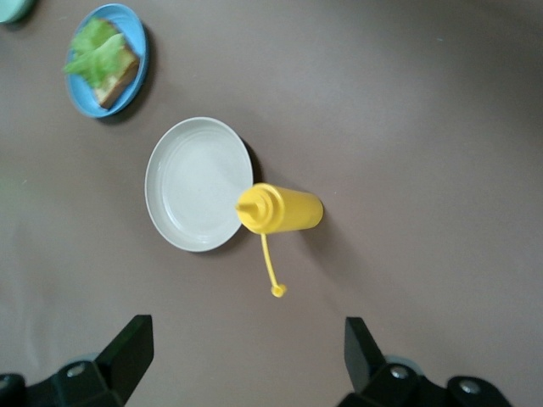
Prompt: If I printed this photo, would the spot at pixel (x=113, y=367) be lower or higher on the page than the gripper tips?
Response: lower

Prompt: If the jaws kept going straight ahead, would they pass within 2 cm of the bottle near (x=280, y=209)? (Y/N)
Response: N

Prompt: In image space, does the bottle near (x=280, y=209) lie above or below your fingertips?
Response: above

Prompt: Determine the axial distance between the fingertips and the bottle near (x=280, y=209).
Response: 14.7 cm

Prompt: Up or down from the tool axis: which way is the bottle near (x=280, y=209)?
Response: up

